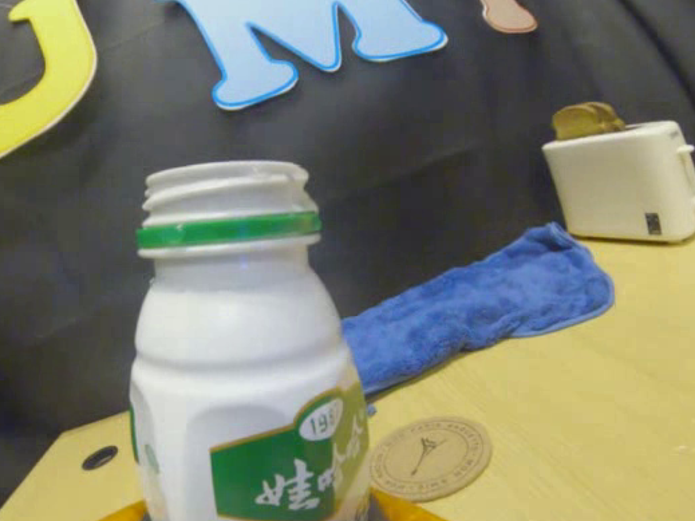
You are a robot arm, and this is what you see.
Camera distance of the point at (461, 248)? The point at (461, 248) sits 56.9cm from the camera.
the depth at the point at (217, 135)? The z-distance from the camera to the point at (217, 135) is 49.3cm.
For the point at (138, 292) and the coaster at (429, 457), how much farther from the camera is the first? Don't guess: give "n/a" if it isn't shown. The point at (138, 292) is more remote from the camera than the coaster at (429, 457) by 24.7cm.
